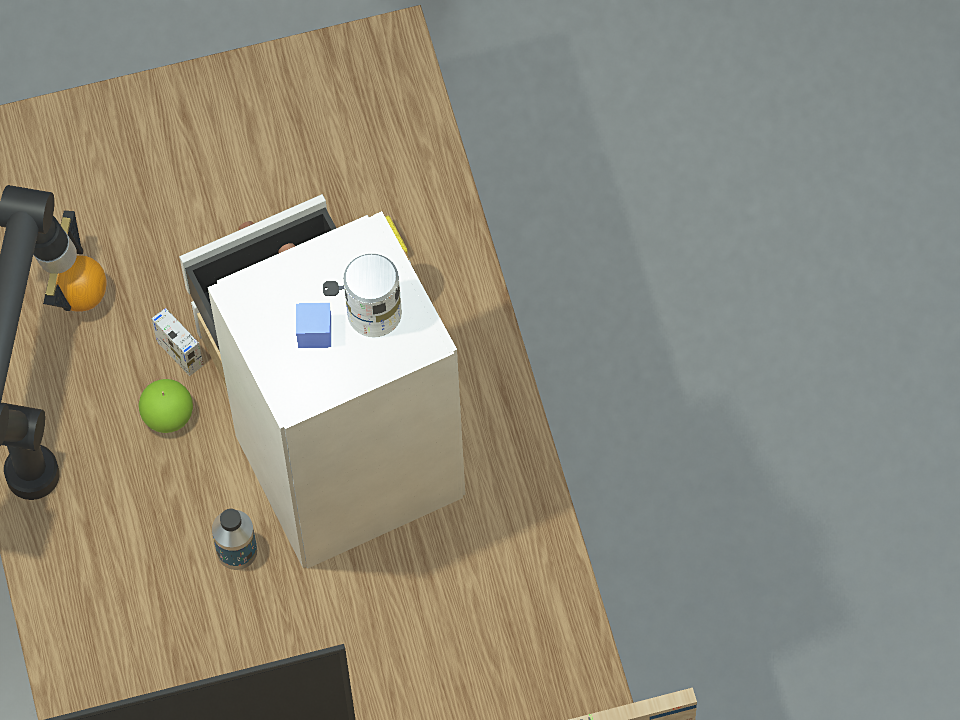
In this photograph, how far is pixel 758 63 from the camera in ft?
21.212

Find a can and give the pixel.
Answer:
(372,295)

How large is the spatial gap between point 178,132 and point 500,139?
901 millimetres

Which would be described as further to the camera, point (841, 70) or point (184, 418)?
point (841, 70)

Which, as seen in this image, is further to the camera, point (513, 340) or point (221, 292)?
point (513, 340)

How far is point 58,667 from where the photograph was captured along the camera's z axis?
207.65 inches

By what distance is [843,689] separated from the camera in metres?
5.946

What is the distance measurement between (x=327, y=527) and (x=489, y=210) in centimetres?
123.3

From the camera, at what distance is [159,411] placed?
5376mm

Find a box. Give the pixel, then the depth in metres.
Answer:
[177,342], 5.412 metres

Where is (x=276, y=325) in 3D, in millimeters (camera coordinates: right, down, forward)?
(-275, -47, 4974)

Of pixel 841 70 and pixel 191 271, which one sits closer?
pixel 191 271

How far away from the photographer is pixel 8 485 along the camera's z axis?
5385 mm

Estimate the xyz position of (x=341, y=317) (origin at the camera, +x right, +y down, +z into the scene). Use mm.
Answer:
(-187, -57, 4977)

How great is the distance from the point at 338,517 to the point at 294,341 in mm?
370

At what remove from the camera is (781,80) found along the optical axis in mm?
6449

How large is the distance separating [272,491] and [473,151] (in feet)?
4.174

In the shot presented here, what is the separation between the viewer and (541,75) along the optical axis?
6464mm

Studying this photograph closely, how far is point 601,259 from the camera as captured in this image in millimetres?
6300
